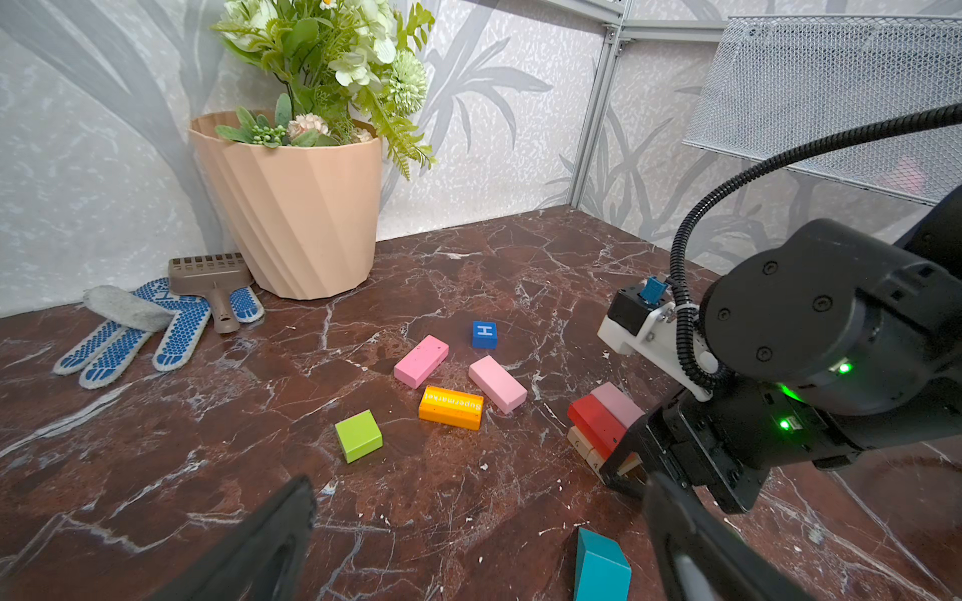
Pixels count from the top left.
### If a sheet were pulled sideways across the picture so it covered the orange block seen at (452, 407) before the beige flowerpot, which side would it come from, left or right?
right

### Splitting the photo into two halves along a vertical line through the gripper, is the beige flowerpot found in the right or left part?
left

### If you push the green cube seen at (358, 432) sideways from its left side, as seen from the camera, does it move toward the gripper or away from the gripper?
toward the gripper

